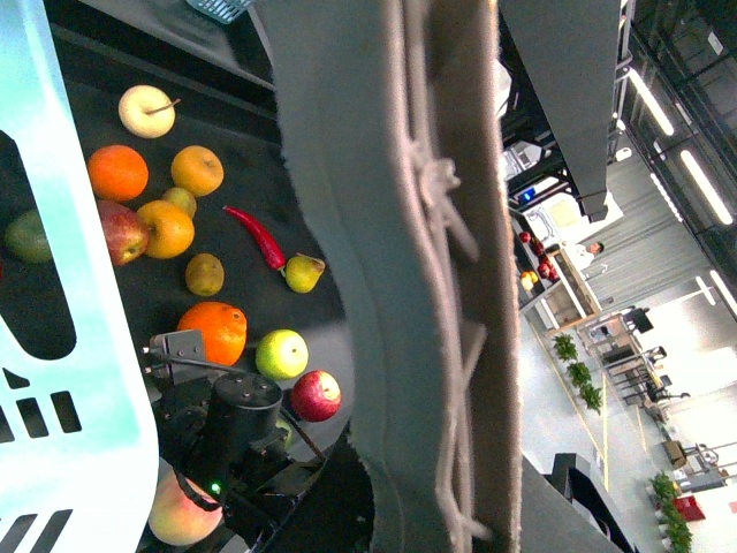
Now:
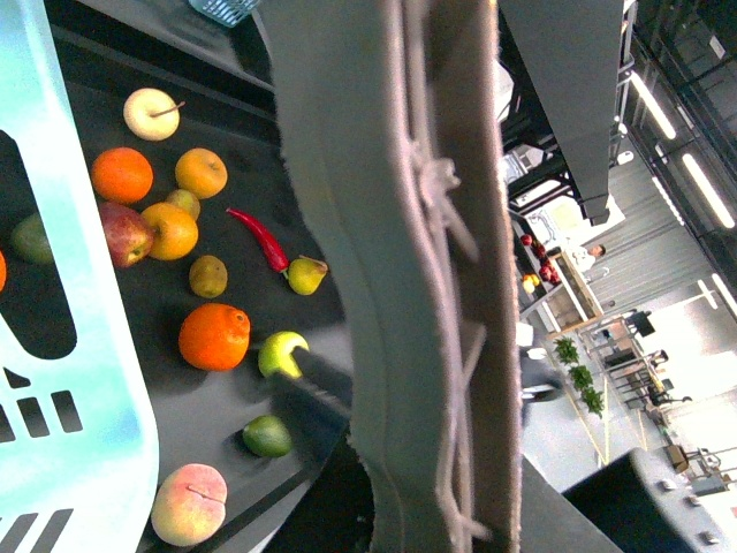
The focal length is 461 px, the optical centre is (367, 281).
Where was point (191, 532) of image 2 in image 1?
[188, 532]
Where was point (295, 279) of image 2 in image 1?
[292, 277]
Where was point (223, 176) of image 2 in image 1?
[220, 174]
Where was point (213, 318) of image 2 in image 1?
[209, 316]
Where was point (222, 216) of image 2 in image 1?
[219, 213]
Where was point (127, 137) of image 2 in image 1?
[122, 135]
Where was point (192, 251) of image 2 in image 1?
[189, 249]
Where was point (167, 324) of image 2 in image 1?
[164, 322]
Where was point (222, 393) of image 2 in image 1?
hidden
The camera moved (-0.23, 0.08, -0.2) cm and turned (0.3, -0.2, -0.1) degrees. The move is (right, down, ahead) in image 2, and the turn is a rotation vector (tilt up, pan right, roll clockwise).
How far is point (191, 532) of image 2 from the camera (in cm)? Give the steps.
Same point in image 1: (188, 532)
Lens distortion: small
With the camera's turn undone = (188, 532) rotated by (-0.3, 0.2, 0.1) degrees = (189, 534)
Parallax in x = 189 − 191 = -2 px, too small to triangulate
Depth by eye ≈ 47.7 cm
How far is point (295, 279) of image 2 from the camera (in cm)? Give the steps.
Same point in image 1: (292, 277)
Lens distortion: small
With the camera's turn undone = (292, 277) rotated by (-0.3, 0.2, 0.1) degrees = (294, 279)
Parallax in x = 294 − 295 = -1 px, too small to triangulate
Depth by eye ≈ 88.3 cm
